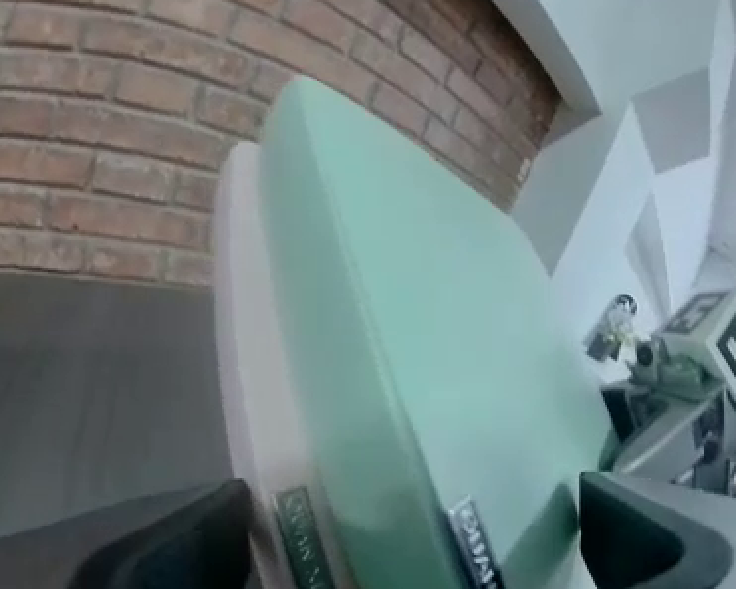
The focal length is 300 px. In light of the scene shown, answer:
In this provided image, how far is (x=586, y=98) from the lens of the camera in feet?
1.800

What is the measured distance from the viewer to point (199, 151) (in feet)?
1.326

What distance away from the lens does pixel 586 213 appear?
596 millimetres

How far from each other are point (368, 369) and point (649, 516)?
9.5cm

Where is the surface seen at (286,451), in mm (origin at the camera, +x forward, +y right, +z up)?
(96, -30, -53)

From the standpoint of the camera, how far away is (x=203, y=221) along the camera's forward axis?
1.467 feet

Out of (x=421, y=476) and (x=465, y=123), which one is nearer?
(x=421, y=476)

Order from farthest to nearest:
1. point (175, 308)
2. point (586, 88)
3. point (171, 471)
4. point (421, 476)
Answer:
point (586, 88), point (175, 308), point (171, 471), point (421, 476)

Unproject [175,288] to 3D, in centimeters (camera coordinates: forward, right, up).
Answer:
(45.3, -30.6, 1.6)

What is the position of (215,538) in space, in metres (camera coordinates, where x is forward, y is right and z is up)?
(0.074, -0.053, -0.075)

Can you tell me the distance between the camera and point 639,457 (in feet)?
0.334

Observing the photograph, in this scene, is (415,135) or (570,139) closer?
(415,135)

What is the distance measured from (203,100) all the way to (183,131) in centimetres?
5.1

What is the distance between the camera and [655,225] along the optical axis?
105.5cm

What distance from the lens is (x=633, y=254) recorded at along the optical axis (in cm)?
143.1

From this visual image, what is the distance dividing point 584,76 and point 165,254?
0.870 meters

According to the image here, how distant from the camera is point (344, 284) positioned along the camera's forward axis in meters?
0.093

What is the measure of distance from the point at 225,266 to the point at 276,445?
0.242 feet

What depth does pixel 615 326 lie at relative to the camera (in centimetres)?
100.2

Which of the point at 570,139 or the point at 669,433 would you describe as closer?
the point at 669,433

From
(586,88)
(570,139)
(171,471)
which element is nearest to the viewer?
(171,471)

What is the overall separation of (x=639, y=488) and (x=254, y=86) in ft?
1.850

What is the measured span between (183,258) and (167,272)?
34 mm
